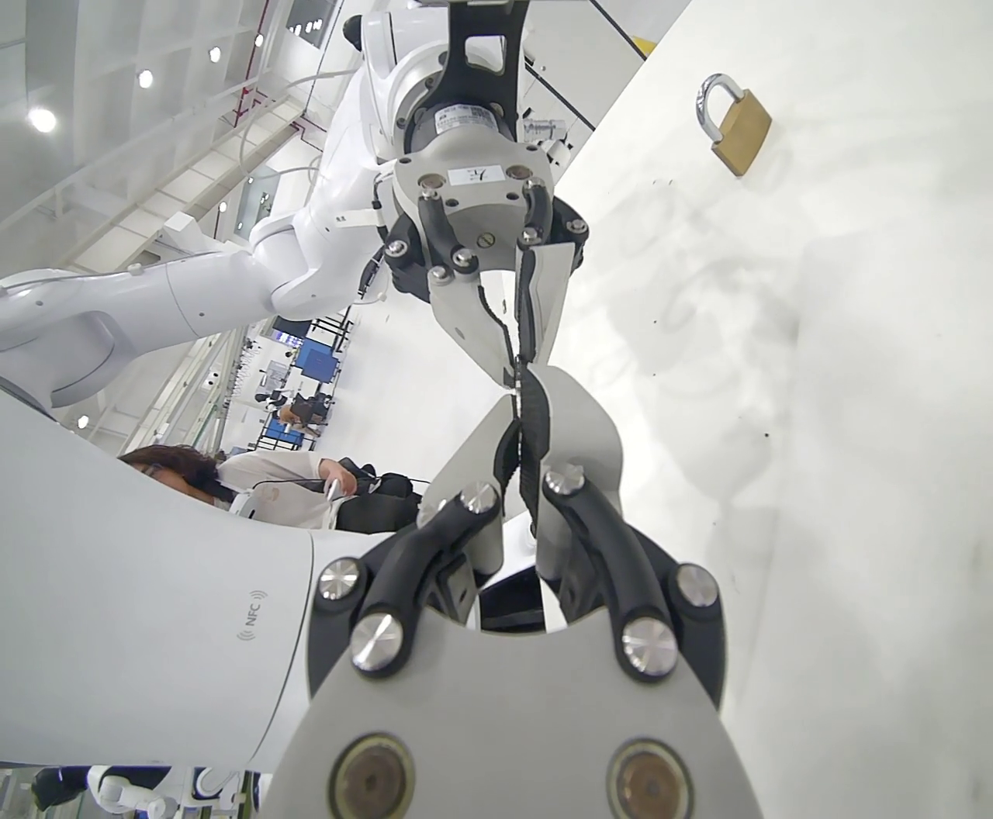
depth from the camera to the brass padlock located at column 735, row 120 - 24.2 centimeters.
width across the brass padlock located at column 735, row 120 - 4.3 centimeters.
